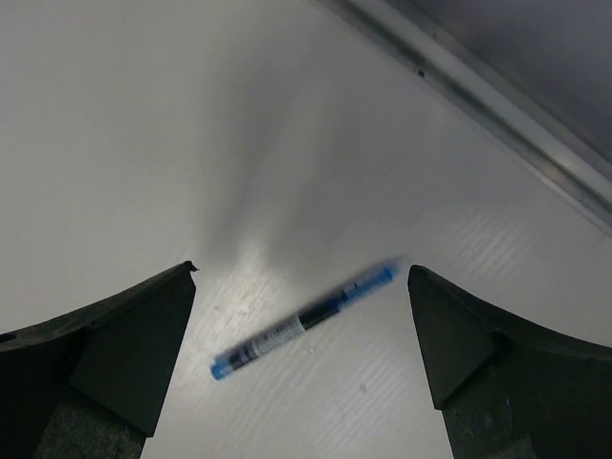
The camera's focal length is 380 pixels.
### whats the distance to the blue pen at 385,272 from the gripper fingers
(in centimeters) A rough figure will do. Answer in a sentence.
Distance from the claw tips to the blue pen at 385,272 is estimated at 7 cm.

